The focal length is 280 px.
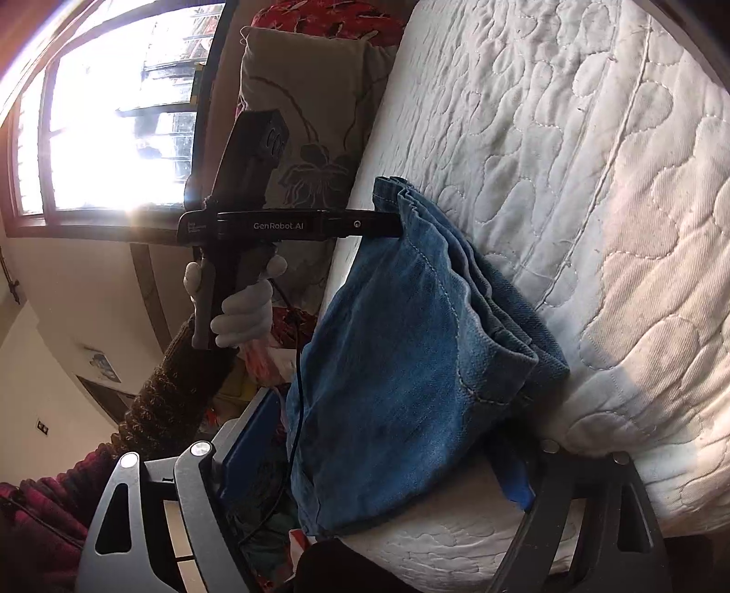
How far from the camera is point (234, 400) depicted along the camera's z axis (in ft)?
3.63

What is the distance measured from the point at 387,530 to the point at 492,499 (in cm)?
11.8

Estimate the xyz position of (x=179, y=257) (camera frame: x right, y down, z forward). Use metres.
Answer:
(-0.764, -0.222, 0.912)

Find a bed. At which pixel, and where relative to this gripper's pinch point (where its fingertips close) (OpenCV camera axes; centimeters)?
(570, 182), offset (5.7, -7.5, -6.9)

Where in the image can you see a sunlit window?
[114,114]

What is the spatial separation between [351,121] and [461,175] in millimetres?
372

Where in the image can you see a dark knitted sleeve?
(182,387)

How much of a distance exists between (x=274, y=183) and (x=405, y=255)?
404 mm

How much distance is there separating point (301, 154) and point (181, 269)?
0.86 m

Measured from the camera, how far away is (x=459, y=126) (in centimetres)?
12.0

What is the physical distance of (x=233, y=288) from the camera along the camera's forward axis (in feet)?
0.69

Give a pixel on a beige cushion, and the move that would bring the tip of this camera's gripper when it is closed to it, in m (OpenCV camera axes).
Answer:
(310, 114), offset (-0.100, -0.357, 0.231)

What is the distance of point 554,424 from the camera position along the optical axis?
0.203 ft

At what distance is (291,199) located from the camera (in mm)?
466

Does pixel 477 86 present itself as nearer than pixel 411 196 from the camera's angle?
Yes

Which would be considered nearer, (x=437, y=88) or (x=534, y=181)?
(x=534, y=181)

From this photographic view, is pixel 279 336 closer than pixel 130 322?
Yes

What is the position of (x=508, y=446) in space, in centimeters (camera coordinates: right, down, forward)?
(4.0, 3.9, 7.0)

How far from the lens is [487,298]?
8.2 cm

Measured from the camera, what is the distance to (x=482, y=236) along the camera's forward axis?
10.2cm

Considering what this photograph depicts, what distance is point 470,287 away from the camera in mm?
81
